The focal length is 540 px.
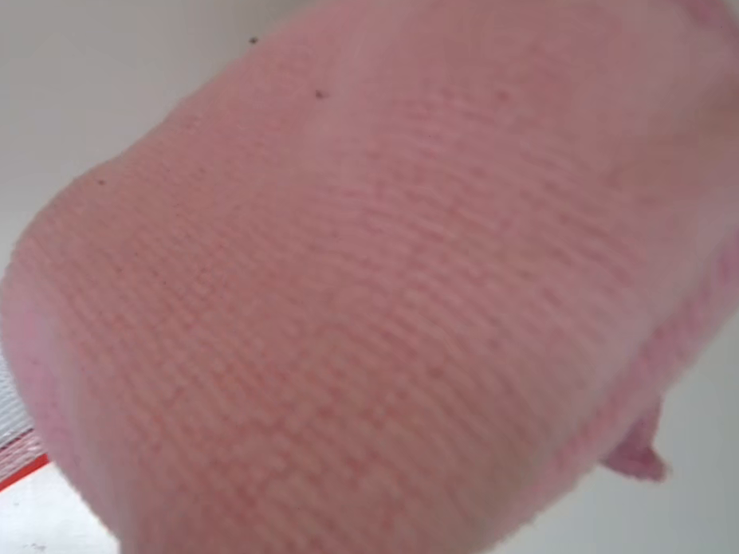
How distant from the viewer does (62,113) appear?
0.19 meters

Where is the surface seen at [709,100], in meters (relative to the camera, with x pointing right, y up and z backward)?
(0.036, 0.018, -0.074)

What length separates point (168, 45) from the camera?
0.656 ft

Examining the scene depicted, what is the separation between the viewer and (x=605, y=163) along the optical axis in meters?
0.07

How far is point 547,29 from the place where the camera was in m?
0.07

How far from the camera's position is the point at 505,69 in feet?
0.22

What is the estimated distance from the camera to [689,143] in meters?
0.07

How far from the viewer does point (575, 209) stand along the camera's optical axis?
0.06 m

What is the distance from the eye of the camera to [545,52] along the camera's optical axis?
6.9cm

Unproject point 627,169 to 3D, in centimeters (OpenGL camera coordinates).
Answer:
(2.5, 1.0, -6.7)

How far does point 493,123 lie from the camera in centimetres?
6.6
